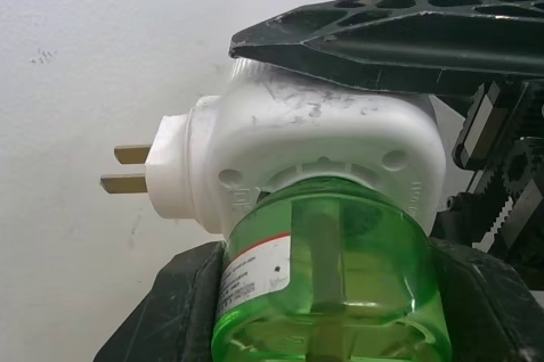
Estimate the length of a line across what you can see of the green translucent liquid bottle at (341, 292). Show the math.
True size ~ 3.7 cm
Edges: (217, 313), (435, 277)
Apparent size = sqrt((435 - 217)**2 + (313 - 277)**2) = 221 px
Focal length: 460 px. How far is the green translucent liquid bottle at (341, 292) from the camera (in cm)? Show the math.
Depth = focal length * true size / apparent size = 460 * 3.7 / 221 = 7.7 cm
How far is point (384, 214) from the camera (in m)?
0.078
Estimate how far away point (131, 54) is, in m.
0.231
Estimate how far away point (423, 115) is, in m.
0.091
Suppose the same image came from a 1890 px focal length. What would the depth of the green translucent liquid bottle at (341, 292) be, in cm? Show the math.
Depth = focal length * true size / apparent size = 1890 * 3.7 / 221 = 31.6 cm
